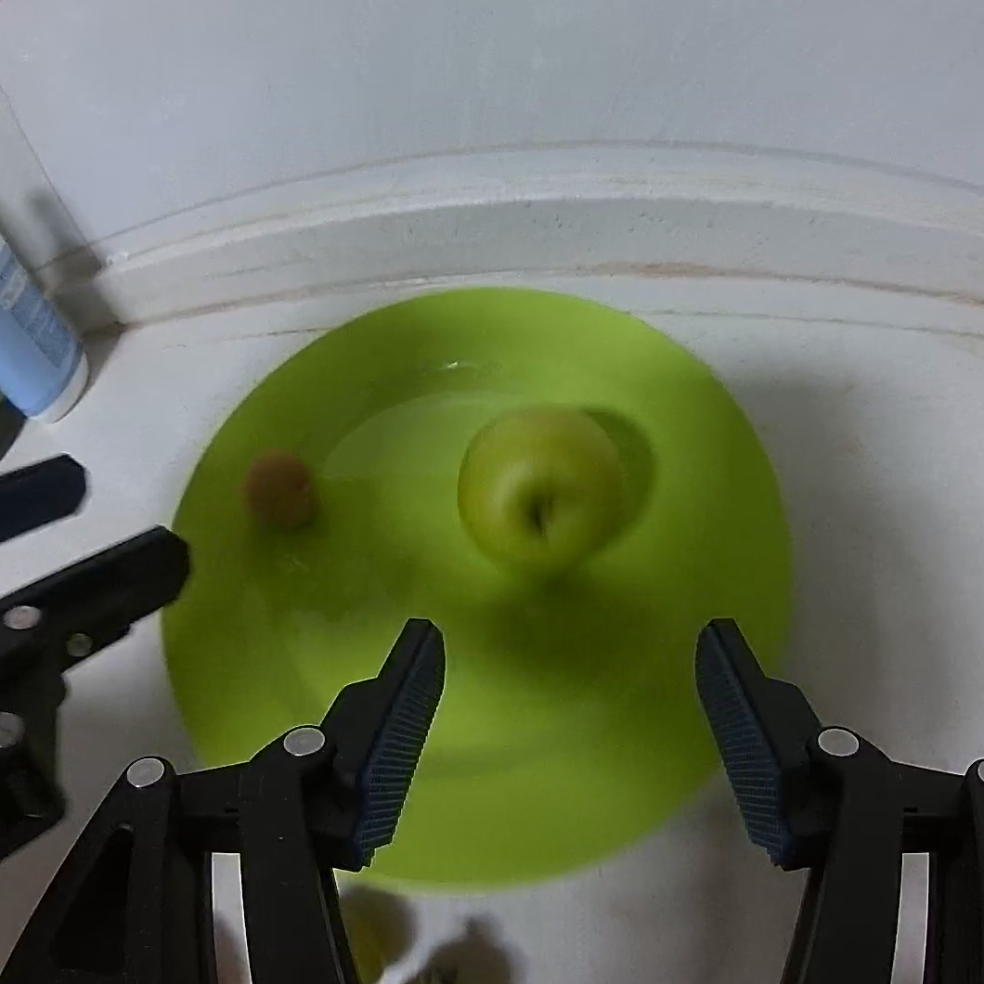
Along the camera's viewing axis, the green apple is 157 mm out.
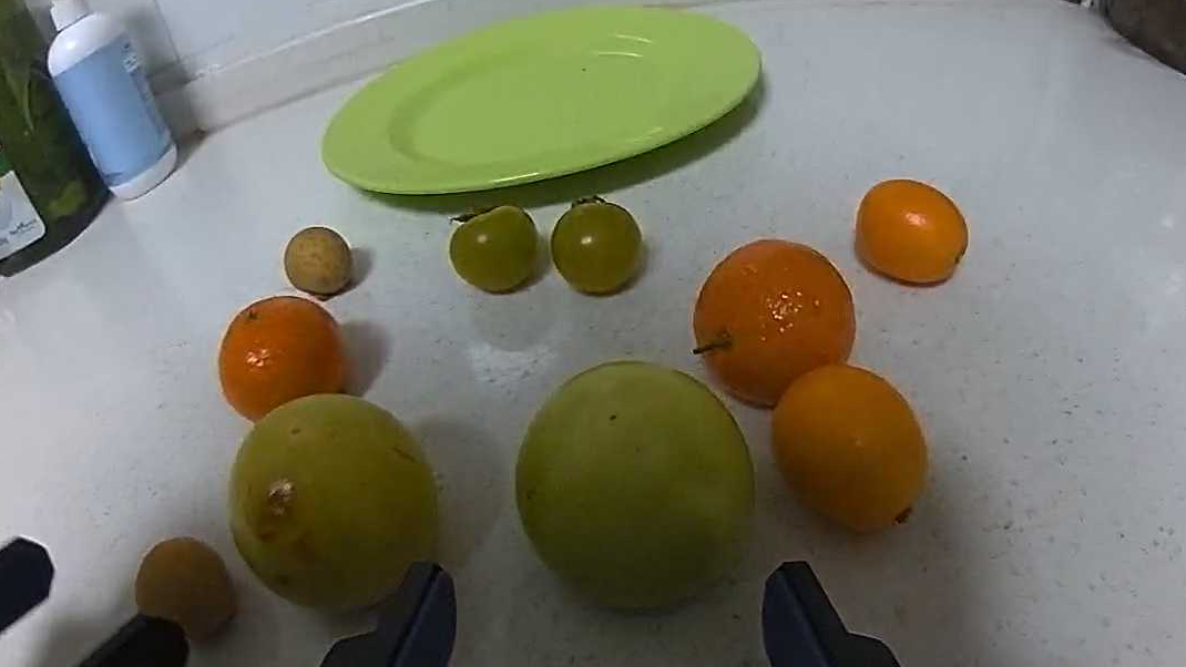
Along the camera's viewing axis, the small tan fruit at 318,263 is 231 mm out.
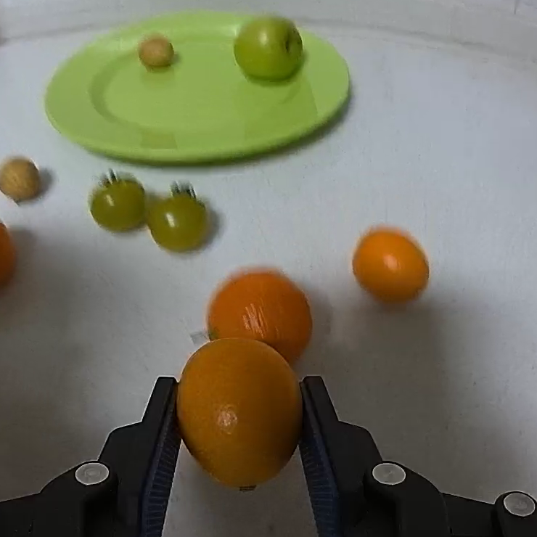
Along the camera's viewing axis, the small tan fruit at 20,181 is 231 mm out.
